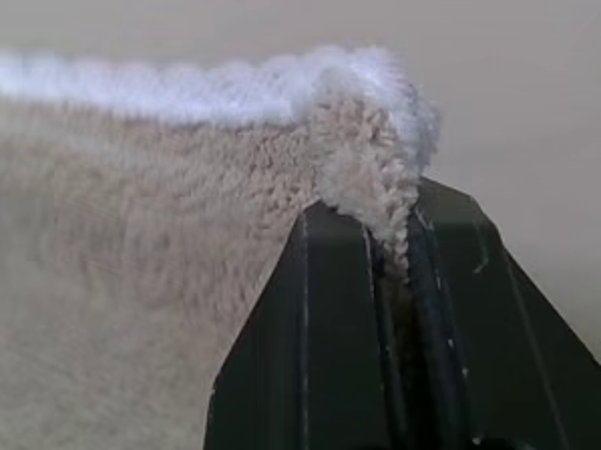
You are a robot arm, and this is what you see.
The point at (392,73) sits 91 mm from the camera.
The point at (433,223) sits 78 mm from the camera.
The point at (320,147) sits 92 mm from the camera.
